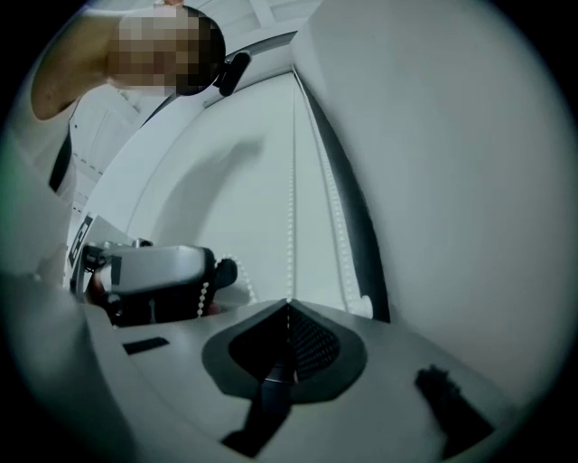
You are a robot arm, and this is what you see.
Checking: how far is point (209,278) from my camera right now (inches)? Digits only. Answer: 3.1
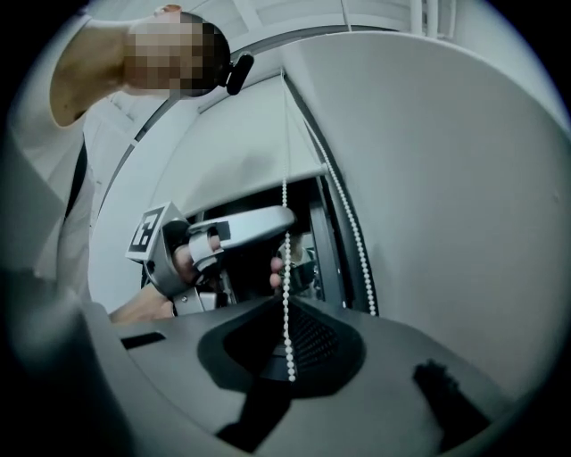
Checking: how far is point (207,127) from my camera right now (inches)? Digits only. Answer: 22.5
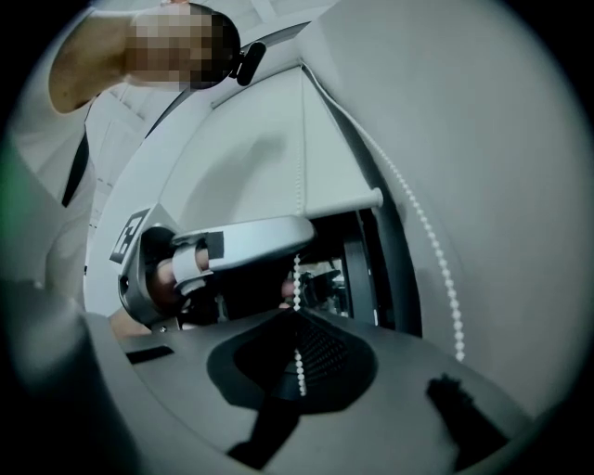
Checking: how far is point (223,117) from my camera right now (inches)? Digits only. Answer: 21.0
